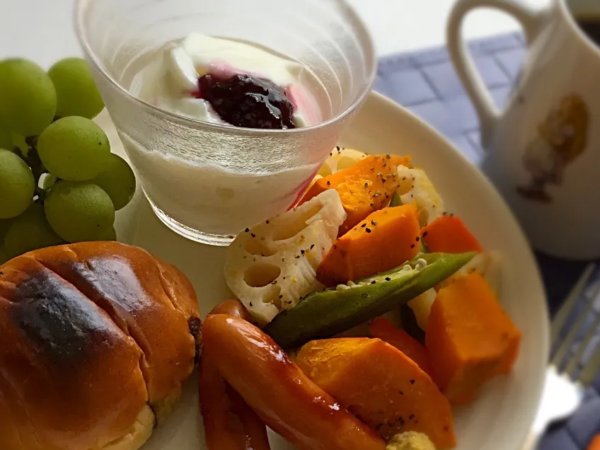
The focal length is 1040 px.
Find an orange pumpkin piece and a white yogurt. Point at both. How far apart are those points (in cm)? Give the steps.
Orange pumpkin piece: at (378, 387), depth ≈ 30.7 cm
White yogurt: at (221, 61), depth ≈ 33.4 cm
Difference in the image plane ≈ 11.4 cm
Depth difference = 33.4 - 30.7 = 2.7 cm
Distance = sqrt(difference in the image plane^2 + depth difference^2) = sqrt(11.4^2 + 2.7^2) = 11.7 cm
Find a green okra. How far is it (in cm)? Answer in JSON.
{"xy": [361, 299], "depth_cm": 32.2}
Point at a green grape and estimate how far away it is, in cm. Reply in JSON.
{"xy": [74, 148], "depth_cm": 30.7}
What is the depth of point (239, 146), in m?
0.31
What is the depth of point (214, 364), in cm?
30.4
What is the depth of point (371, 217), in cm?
33.2
